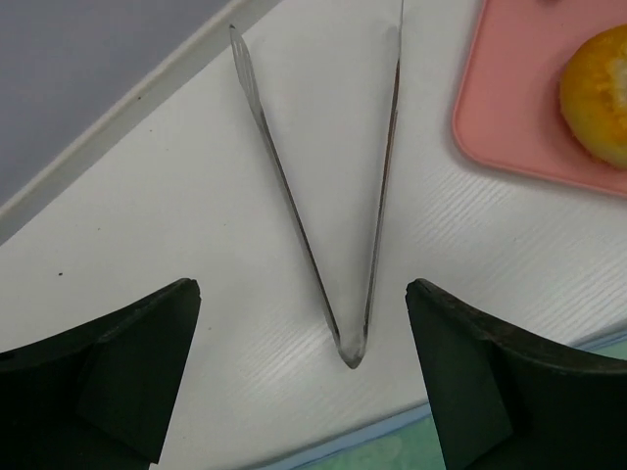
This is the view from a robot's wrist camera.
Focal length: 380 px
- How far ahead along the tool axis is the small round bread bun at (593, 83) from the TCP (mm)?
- About 152 millimeters, forward only.
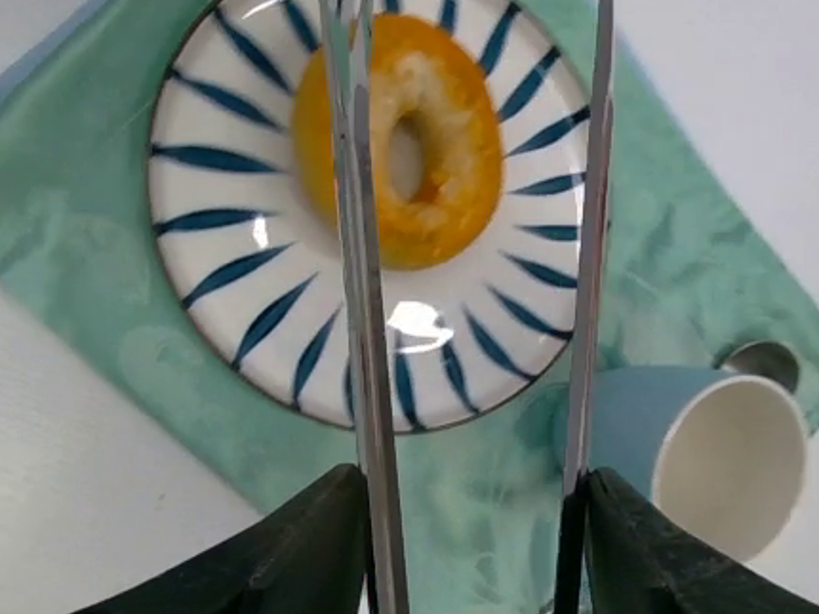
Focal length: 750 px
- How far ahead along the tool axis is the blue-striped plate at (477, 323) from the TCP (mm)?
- About 162 millimeters, forward only.
